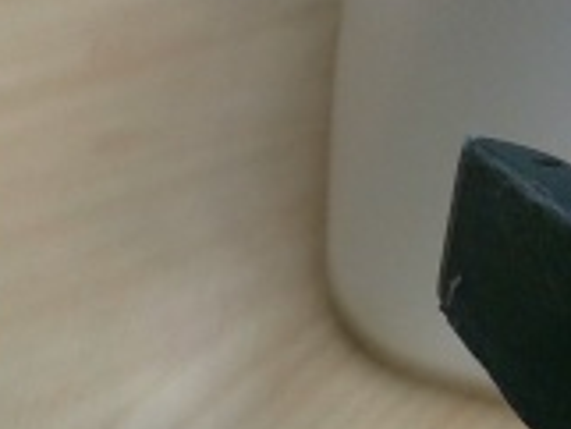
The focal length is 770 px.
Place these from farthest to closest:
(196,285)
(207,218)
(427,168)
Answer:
(207,218), (196,285), (427,168)

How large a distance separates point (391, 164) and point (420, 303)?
3.9 cm

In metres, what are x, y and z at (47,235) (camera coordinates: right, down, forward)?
(-0.078, 0.007, 0.244)

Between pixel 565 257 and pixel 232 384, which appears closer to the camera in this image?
pixel 565 257

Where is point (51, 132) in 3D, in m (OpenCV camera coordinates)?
(-0.088, -0.031, 0.280)

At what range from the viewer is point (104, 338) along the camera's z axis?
22.2 cm

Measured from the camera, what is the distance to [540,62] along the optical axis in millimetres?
194

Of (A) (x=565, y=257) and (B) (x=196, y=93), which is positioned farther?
(B) (x=196, y=93)

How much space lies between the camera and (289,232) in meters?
0.271

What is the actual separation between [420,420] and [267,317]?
0.168 ft

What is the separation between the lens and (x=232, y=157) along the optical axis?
0.294 meters

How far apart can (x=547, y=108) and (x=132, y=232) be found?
5.12 inches

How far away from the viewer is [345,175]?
25.5cm

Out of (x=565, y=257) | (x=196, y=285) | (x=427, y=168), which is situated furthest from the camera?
(x=196, y=285)

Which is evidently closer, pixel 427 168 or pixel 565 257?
pixel 565 257

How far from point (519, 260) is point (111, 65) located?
25.7cm

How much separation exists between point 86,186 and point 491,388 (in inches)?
5.61

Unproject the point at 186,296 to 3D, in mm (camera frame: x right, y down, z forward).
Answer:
(-32, 25, 241)

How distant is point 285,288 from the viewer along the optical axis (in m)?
0.252

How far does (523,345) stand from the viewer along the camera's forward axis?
0.094m

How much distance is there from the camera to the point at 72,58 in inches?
12.55

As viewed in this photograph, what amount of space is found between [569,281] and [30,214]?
19.8 centimetres

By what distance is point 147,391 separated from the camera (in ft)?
0.699
